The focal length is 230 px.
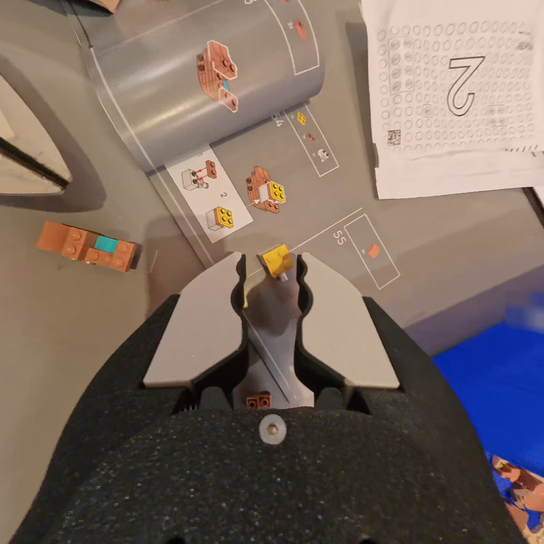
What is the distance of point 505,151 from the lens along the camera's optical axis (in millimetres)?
181

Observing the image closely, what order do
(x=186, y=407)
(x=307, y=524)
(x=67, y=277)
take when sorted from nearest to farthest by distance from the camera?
1. (x=307, y=524)
2. (x=186, y=407)
3. (x=67, y=277)

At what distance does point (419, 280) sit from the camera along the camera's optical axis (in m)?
0.182

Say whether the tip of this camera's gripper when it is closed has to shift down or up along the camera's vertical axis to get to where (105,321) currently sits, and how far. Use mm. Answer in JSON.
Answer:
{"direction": "down", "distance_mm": 40}

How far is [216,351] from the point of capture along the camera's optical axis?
7.1cm

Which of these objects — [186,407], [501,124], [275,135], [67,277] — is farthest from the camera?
[501,124]

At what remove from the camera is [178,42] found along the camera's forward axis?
0.401 feet

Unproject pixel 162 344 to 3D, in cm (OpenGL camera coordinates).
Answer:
(-3.5, -2.3, -7.2)

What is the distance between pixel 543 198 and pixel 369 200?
17.0cm

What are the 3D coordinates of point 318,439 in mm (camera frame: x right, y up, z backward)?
(10, -35, -48)

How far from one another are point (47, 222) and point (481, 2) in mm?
323

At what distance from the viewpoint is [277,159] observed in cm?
16.2

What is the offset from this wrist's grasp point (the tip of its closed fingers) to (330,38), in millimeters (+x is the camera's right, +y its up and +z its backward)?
(46, 172, -33)

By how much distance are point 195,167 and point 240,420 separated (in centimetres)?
14.9

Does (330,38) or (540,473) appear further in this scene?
(330,38)

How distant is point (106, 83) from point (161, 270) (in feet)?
0.330

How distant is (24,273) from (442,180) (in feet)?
0.985

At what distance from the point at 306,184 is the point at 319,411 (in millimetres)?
149

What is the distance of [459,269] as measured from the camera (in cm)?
18.9

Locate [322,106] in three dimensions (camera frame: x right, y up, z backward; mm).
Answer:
(38, 124, -171)

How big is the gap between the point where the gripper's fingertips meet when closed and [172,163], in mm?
89

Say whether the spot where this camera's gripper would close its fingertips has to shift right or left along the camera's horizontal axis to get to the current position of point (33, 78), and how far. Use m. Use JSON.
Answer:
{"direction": "left", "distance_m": 0.146}

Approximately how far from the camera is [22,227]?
136 millimetres

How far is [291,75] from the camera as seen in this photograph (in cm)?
13.5

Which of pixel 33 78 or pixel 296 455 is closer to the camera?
pixel 296 455

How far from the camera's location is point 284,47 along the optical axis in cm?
12.8

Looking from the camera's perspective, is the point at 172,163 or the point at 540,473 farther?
the point at 172,163
